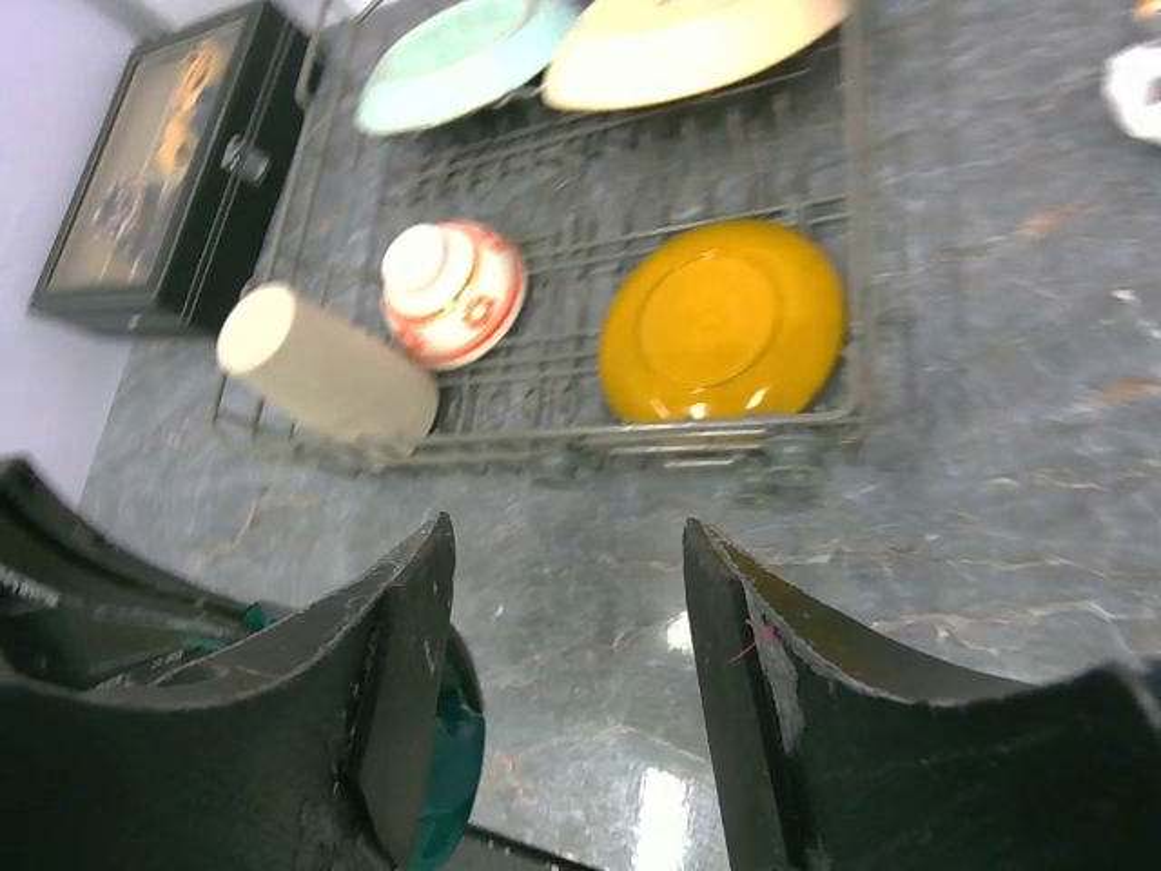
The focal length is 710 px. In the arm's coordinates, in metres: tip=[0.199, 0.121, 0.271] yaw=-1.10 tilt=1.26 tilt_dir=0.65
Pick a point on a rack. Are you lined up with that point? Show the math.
Rack: at (590, 191)
Where the gripper would land if lowered vertically: (813, 631)
Offset right in the picture ≈ -0.121 m
Offset up in the picture ≈ 0.318 m
Picture right, in the arm's axes = (cos(yaw), sin(yaw)) = (cos(-1.10), sin(-1.10)) = (0.454, -0.891)
Picture up, in the arm's axes = (-sin(yaw), cos(yaw)) = (0.891, 0.454)
Move = offset right * picture right + offset up * picture up = -0.121 * (0.454, -0.891) + 0.318 * (0.891, 0.454) = (0.228, 0.252) m
New position = tip + move = (0.199, 0.121) + (0.228, 0.252) = (0.427, 0.373) m
Length of the move = sqrt(0.228^2 + 0.252^2) = 0.340 m
Lined up (within 0.02 m)? 0.340 >= 0.02, so no
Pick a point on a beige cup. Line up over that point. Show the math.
Beige cup: at (312, 363)
Where the gripper would land if lowered vertically: (813, 631)
Offset right in the picture ≈ -0.247 m
Offset up in the picture ≈ 0.155 m
Picture right, in the arm's axes = (cos(yaw), sin(yaw)) = (cos(-1.10), sin(-1.10)) = (0.454, -0.891)
Picture up, in the arm's axes = (-sin(yaw), cos(yaw)) = (0.891, 0.454)
Move = offset right * picture right + offset up * picture up = -0.247 * (0.454, -0.891) + 0.155 * (0.891, 0.454) = (0.026, 0.290) m
New position = tip + move = (0.199, 0.121) + (0.026, 0.290) = (0.225, 0.411) m
Length of the move = sqrt(0.026^2 + 0.290^2) = 0.291 m
Lined up already (within 0.02 m)? 0.291 >= 0.02, so no
